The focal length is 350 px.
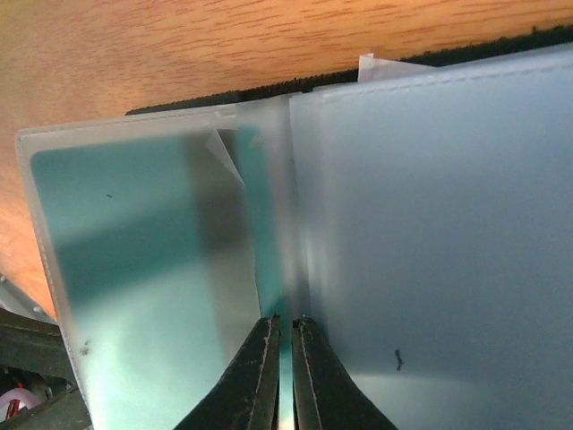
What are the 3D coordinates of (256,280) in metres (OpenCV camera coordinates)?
(-0.007, 0.018, 0.094)

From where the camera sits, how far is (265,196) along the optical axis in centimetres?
8.6

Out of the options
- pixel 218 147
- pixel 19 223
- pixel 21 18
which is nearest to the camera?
pixel 218 147

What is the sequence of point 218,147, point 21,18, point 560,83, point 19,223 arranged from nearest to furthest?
point 560,83 → point 218,147 → point 21,18 → point 19,223

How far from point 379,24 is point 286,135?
29mm

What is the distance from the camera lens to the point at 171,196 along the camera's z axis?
3.90 inches

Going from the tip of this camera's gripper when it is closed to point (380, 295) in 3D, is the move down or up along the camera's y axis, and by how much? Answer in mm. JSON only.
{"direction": "up", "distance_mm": 17}

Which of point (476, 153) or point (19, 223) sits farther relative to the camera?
point (19, 223)

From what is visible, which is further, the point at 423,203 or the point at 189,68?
the point at 189,68

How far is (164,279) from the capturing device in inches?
4.34

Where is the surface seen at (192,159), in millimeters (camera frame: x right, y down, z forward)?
(-24, -14, 92)

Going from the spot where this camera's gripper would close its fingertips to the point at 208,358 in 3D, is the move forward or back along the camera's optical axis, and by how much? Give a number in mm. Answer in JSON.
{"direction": "forward", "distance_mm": 17}

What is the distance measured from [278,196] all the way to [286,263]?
0.056 feet

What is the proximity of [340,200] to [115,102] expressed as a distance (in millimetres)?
104

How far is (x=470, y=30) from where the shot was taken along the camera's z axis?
6.0 cm

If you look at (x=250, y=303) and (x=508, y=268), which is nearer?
(x=508, y=268)

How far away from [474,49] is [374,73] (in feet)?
0.059

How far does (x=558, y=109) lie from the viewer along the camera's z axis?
1.95 inches

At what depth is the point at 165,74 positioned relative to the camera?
4.39 inches

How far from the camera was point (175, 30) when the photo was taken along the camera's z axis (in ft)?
0.341

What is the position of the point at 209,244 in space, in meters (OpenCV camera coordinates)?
(-0.020, 0.009, 0.097)

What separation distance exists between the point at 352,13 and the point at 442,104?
2.9 cm

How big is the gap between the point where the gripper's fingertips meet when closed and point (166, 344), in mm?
49

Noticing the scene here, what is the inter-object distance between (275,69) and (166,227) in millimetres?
54

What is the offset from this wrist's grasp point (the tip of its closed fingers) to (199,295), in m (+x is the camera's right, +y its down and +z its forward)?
(-0.026, -0.009, 0.010)

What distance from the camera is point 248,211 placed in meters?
0.089

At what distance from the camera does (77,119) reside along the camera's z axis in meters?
0.155
